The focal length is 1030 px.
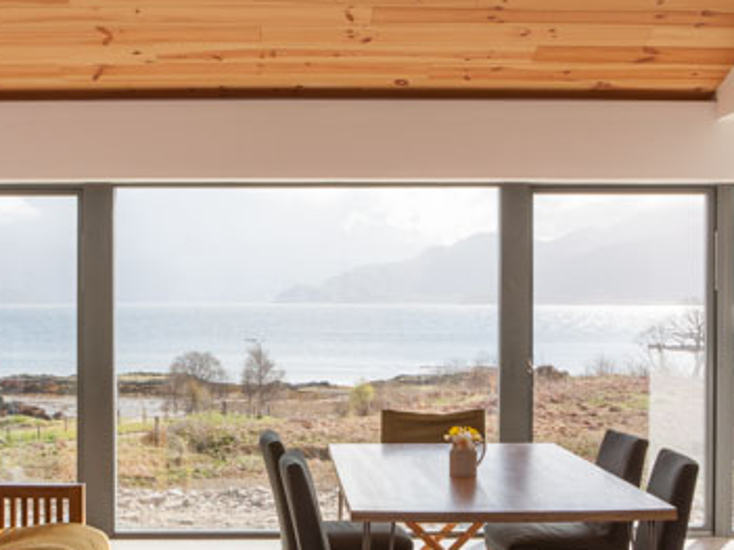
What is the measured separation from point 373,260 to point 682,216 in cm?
178

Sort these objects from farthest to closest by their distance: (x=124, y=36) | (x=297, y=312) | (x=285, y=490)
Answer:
(x=297, y=312), (x=124, y=36), (x=285, y=490)

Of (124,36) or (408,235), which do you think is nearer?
(124,36)

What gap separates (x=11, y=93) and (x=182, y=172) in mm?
1017

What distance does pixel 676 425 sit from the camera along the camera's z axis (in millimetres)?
6073

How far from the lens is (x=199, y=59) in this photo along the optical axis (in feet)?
17.1

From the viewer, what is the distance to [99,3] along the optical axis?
4693mm

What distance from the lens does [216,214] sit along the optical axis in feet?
19.4

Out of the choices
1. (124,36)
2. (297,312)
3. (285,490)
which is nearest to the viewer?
(285,490)

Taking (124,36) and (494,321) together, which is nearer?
(124,36)

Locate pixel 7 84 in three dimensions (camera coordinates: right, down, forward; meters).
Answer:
(-1.90, -1.01, 5.38)

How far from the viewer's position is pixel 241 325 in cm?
590

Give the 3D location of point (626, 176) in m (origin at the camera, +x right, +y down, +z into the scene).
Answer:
(1.40, -0.53, 5.85)

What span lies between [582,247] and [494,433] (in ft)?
3.87

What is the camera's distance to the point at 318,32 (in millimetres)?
5072

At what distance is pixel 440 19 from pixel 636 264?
198 centimetres

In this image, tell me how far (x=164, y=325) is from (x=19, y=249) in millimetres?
927

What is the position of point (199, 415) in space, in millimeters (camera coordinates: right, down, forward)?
(-955, 800, 5824)

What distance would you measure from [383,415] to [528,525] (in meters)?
1.02

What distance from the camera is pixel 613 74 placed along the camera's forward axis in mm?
5608

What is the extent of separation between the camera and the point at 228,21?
4.93 metres

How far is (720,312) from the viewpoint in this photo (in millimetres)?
6043
